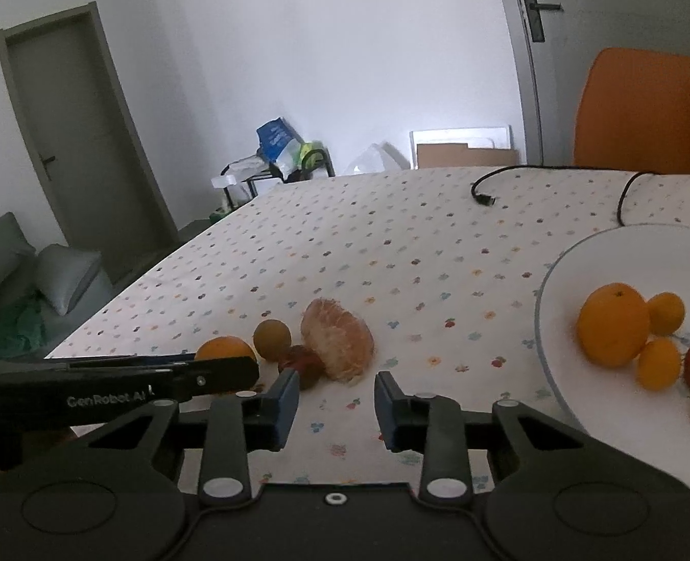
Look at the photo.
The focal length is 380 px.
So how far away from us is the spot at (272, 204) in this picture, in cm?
Approximately 51.1 centimetres.
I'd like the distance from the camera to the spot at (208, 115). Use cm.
Roughly 204.0 centimetres from the viewpoint.
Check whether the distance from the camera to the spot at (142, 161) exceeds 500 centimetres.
No.
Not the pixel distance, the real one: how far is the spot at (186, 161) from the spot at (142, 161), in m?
Roughly 0.339 metres in a straight line.
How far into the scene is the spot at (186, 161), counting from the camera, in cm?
I'd say 232.9 centimetres.
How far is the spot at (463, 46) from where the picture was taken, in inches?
That's 50.1 inches.
